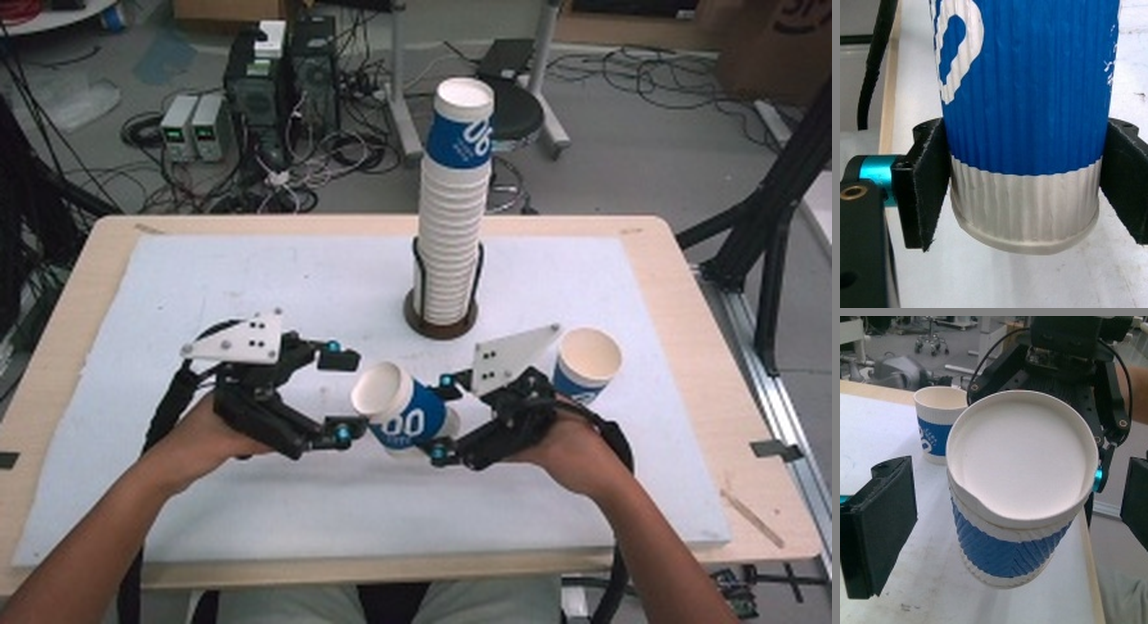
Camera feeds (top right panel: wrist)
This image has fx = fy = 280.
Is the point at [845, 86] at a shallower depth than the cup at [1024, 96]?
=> no
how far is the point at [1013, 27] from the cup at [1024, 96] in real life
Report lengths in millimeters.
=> 17 mm
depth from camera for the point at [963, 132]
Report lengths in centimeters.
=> 8.5 cm
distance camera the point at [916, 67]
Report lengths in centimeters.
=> 32.0 cm
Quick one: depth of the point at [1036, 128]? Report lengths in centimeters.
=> 7.7 cm
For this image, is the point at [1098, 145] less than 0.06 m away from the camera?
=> no
